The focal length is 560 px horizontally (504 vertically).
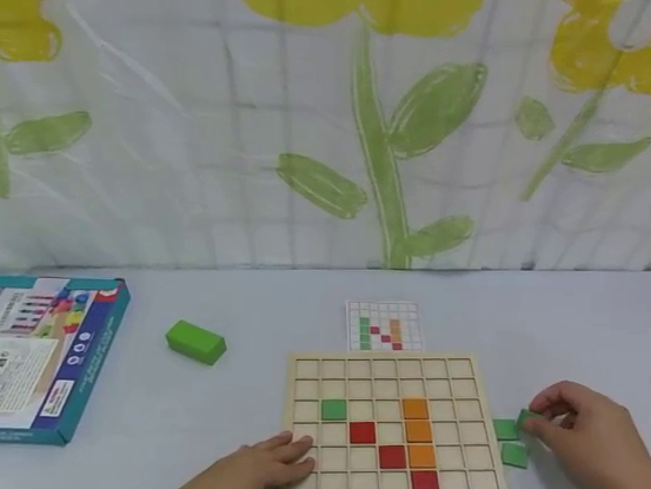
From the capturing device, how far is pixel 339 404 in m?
0.590

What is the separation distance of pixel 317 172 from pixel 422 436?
33.8 centimetres

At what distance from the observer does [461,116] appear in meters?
0.568

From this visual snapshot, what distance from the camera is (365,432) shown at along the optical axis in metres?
0.564

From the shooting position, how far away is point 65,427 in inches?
21.79

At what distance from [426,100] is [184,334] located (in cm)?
38.1

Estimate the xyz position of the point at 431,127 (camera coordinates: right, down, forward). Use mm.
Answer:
(111, -134, 587)

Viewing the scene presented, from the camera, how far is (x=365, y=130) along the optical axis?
60.4 cm

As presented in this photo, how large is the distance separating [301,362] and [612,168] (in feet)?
1.432

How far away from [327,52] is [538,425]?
446mm

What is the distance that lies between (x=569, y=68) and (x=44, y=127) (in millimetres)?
526

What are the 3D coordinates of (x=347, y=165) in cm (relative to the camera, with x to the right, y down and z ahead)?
(2.6, -9.7, 63.3)

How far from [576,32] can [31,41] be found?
496mm

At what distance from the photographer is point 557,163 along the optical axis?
636mm

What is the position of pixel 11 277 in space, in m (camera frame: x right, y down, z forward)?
(-0.376, 0.046, 0.690)

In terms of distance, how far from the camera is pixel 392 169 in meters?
0.646

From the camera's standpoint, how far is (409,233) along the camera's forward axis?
703 mm

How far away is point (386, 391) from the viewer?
604 millimetres
